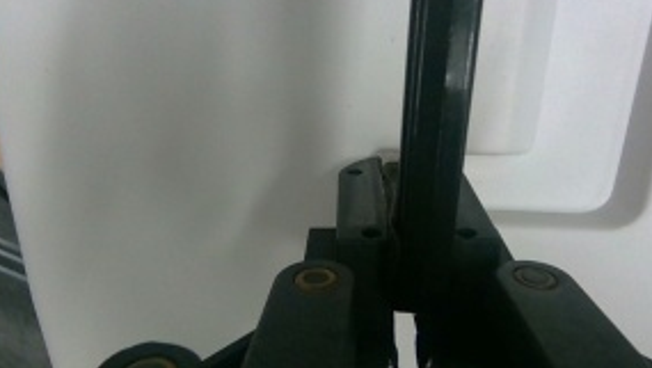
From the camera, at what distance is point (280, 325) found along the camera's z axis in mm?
67

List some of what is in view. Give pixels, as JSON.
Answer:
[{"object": "handle bar", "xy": [433, 83]}, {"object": "lid", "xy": [209, 140]}]

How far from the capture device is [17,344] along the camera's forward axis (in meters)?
1.14

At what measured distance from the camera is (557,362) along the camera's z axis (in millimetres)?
58

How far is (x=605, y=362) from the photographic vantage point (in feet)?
0.19

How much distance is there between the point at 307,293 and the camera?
73 mm
